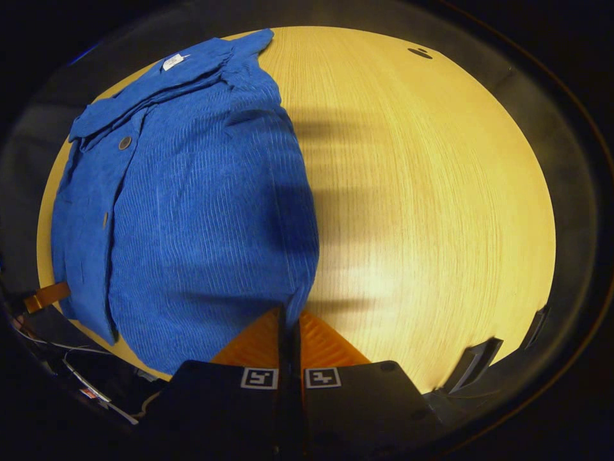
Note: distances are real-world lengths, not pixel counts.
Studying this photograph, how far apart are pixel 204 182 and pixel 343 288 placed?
0.130 meters

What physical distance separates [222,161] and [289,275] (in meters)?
0.105

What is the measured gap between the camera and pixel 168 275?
0.388 feet

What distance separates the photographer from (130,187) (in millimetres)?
126

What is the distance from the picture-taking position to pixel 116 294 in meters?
0.111

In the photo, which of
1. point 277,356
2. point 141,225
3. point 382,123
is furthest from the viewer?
point 382,123

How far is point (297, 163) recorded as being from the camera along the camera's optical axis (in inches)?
5.37

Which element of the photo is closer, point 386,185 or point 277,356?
point 277,356

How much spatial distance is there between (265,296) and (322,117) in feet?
0.576

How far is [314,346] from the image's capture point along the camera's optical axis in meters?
0.091

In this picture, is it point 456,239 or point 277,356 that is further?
point 456,239

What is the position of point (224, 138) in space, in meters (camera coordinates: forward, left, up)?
(0.140, 0.065, 0.085)

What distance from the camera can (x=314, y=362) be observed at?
7.7cm

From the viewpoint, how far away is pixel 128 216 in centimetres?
12.3

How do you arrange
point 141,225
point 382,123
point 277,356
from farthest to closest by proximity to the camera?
point 382,123, point 141,225, point 277,356

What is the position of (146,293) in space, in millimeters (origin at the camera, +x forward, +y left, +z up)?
(115, 123, -55)

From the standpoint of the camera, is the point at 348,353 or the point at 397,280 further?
the point at 397,280

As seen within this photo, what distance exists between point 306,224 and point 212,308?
0.292 feet

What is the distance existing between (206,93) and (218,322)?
0.832 feet

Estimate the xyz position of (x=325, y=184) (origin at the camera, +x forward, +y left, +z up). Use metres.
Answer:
(0.149, -0.014, 0.039)

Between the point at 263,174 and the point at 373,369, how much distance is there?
0.462 feet

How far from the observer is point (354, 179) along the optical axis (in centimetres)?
14.9

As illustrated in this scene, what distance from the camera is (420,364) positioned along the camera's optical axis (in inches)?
4.77
